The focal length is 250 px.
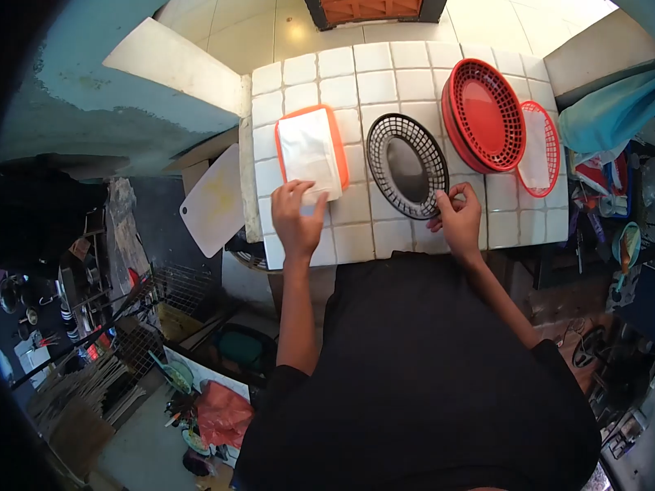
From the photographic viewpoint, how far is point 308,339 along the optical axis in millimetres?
433

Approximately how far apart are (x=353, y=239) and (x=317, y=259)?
0.091 meters

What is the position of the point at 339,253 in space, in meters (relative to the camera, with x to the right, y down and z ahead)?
(0.026, 0.018, 0.541)

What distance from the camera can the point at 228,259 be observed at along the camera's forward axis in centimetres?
167.8

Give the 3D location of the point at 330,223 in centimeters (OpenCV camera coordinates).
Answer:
(0.7, -4.6, 53.1)

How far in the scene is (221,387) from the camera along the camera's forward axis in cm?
93.2

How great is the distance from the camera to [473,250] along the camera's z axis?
1.172 ft

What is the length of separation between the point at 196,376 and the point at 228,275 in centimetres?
83.5

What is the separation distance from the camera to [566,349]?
125.0cm

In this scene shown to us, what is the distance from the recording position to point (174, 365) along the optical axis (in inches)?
38.35

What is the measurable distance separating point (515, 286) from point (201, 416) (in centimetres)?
157.1

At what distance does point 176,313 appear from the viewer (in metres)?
1.519

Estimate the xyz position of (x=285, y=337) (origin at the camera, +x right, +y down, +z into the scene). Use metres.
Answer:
(-0.079, 0.161, 0.424)

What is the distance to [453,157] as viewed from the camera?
444mm

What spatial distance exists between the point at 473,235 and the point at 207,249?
2.614ft

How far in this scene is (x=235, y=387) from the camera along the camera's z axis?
941 mm

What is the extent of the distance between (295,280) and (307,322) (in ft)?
0.261

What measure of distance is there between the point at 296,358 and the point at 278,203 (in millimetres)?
269
